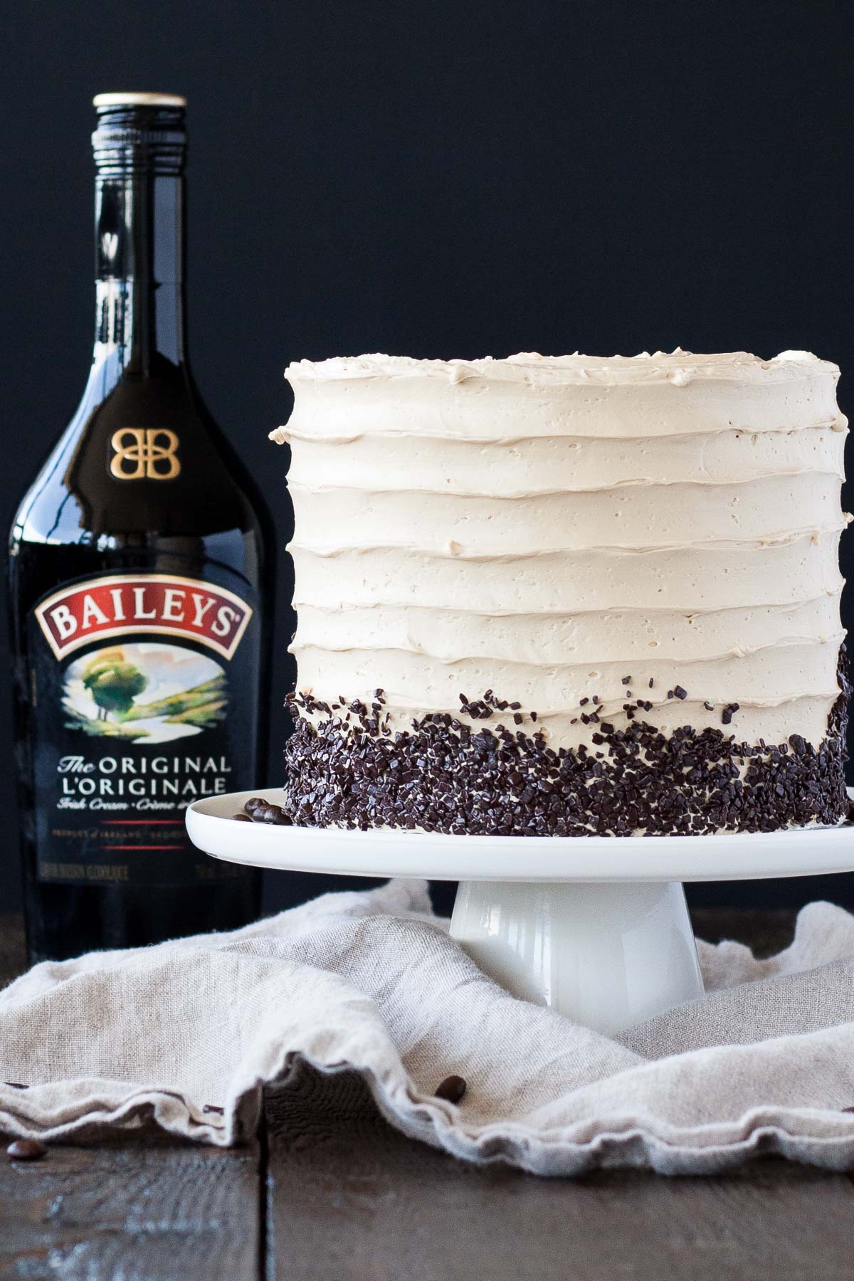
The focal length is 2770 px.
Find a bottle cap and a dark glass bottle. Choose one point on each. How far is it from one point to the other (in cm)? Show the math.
Bottle cap: at (137, 100), depth ≈ 92.3 cm
Dark glass bottle: at (137, 593), depth ≈ 90.5 cm
Gap in the image plane ≈ 16.4 cm
Depth gap = 92.3 − 90.5 = 1.8 cm
Total distance = √(gap in the image plane² + depth gap²) = √(16.4² + 1.8²) = 16.5 cm
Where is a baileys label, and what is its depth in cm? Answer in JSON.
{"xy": [137, 721], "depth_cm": 90.7}
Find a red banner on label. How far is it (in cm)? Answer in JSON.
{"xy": [144, 613], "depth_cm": 90.5}
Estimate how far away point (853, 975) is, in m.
0.798
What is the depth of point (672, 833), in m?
0.771
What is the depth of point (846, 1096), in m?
0.726
